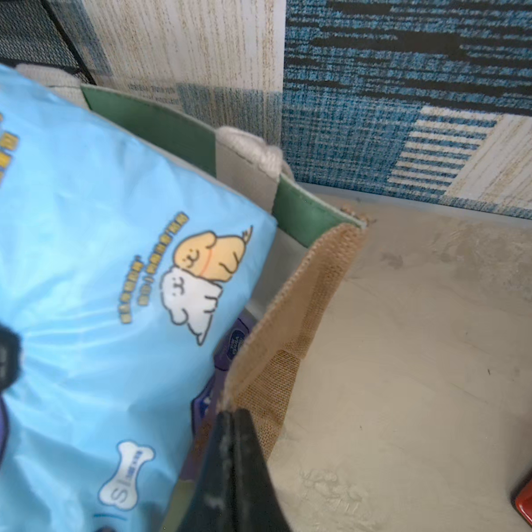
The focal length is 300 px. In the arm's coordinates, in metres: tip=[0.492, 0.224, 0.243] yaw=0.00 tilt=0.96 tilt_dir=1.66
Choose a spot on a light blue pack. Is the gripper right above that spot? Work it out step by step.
Light blue pack: at (43, 226)
Going straight down, the gripper lands at: (261, 435)
Offset right in the image ≈ -0.053 m
Offset up in the image ≈ 0.050 m
Image right, in the arm's axes = (cos(yaw), sin(yaw)) = (cos(0.00), sin(0.00)) = (1.000, 0.000)
Image up, in the arm's axes = (-sin(yaw), cos(yaw)) = (0.000, 1.000)
Move = offset right * image right + offset up * image up = -0.053 * (1.000, 0.000) + 0.050 * (0.000, 1.000) = (-0.053, 0.050) m
Goal = tip + move = (0.492, 0.224) + (-0.053, 0.050) = (0.439, 0.274) m
Length of the move = sqrt((-0.053)^2 + 0.050^2) = 0.073 m
Lined up (within 0.02 m)? 0.073 >= 0.02, so no
